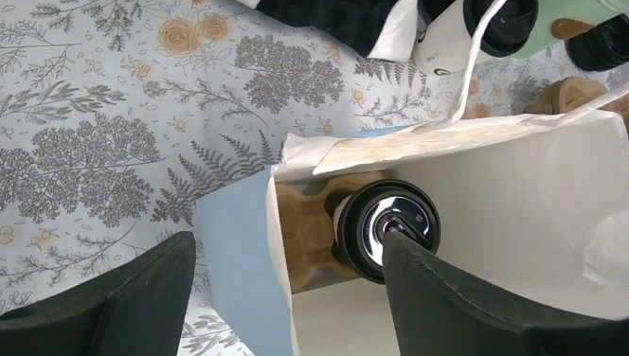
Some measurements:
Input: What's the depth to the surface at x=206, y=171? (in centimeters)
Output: 41.1 cm
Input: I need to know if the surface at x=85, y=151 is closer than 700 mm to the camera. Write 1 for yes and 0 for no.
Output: 1
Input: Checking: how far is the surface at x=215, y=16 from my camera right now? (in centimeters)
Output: 43.6 cm
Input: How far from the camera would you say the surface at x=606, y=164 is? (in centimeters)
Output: 24.8 cm
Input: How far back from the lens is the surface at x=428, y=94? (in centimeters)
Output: 53.9 cm
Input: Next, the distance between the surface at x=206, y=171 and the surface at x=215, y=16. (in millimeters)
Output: 170 mm
